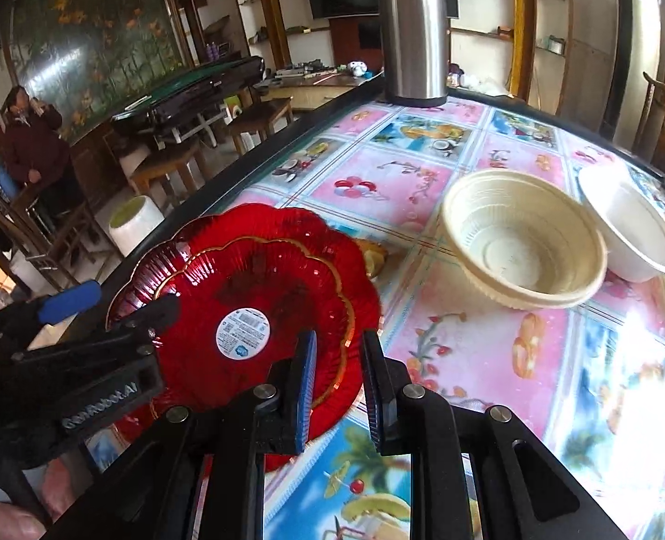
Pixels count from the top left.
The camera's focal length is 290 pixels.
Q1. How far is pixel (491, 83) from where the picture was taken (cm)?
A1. Roughly 156.6 cm

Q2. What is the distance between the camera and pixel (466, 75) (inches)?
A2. Roughly 64.5 in

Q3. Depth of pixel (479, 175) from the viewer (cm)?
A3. Roughly 22.1 cm

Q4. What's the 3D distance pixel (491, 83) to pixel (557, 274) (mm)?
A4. Roughly 2184 mm

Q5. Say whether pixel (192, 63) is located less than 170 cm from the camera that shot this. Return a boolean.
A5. False

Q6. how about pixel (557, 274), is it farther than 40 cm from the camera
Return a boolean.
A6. False

